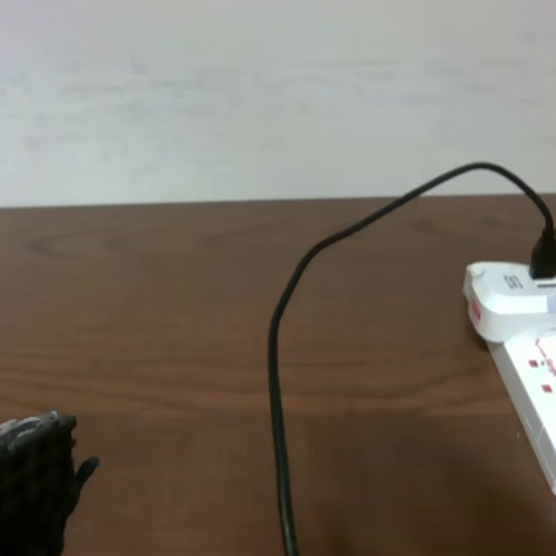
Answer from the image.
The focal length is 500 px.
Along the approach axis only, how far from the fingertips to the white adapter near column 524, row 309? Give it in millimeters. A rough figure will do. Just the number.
215
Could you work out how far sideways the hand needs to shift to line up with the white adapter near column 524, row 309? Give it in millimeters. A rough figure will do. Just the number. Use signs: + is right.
+136
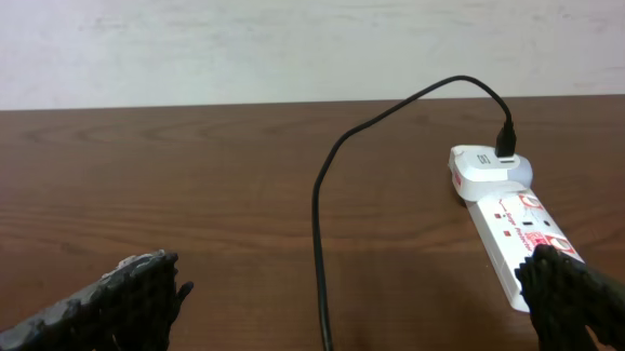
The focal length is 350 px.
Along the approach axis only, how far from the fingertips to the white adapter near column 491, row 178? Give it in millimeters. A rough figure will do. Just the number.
215
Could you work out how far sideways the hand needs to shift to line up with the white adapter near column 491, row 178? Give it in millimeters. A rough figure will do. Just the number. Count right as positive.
+136
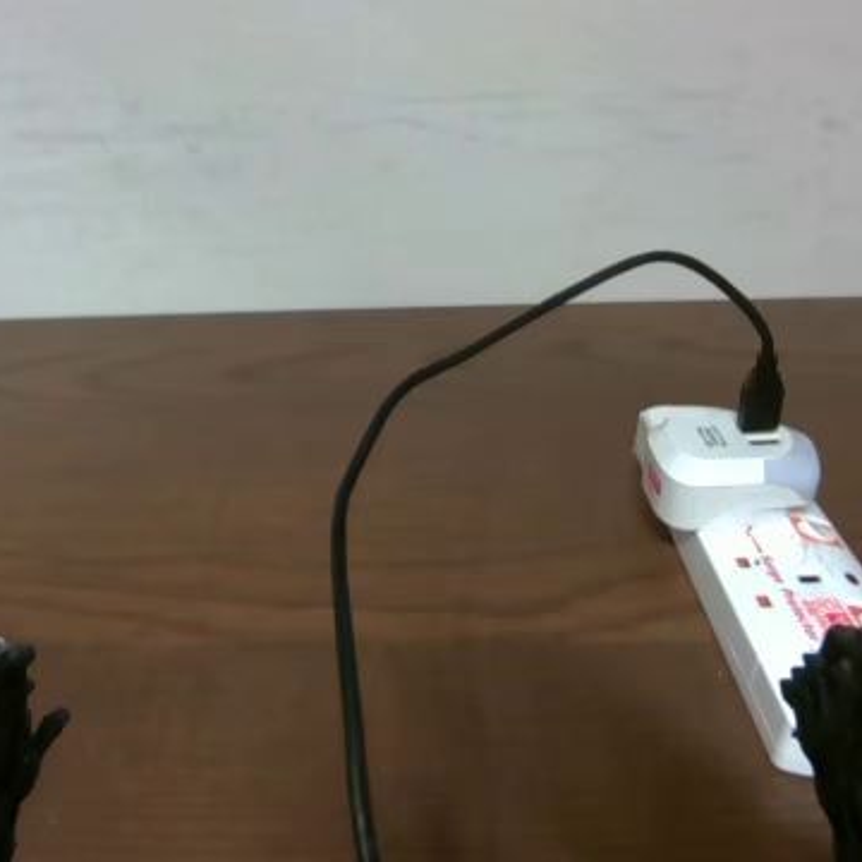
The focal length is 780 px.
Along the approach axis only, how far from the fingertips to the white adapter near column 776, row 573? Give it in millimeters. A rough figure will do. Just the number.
184
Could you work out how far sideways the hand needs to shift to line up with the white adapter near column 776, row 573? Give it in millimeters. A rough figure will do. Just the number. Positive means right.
+148
